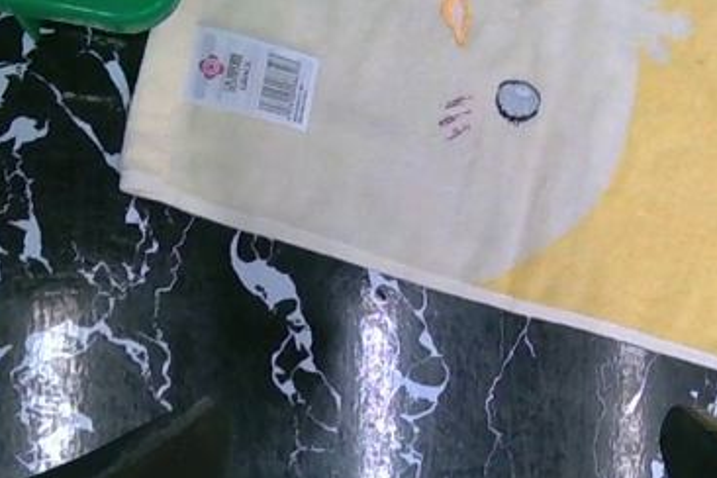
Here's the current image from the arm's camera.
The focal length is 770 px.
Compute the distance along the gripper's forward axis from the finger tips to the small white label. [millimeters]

Approximately 184 mm.

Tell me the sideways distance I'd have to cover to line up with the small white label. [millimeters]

It's 82 mm to the left.

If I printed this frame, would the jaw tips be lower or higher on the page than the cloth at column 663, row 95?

The jaw tips are lower in the frame.

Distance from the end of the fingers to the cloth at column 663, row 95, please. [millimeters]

About 257 mm straight-line.

